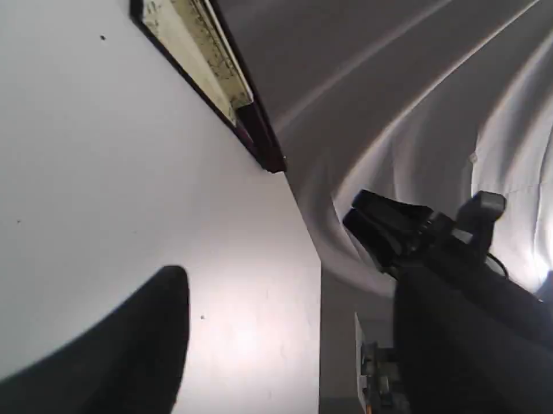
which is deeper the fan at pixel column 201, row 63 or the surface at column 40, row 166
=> fan at pixel column 201, row 63
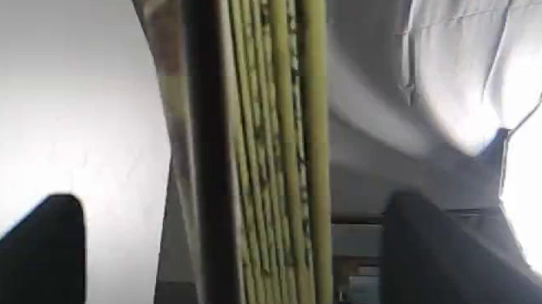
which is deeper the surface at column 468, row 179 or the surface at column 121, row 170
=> surface at column 468, row 179
